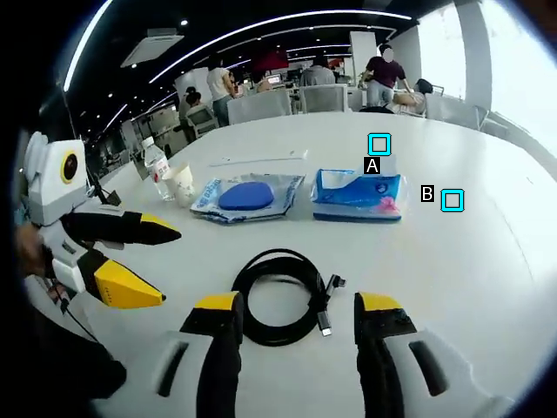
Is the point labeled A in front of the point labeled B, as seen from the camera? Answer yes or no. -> no
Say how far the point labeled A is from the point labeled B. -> 290 millimeters
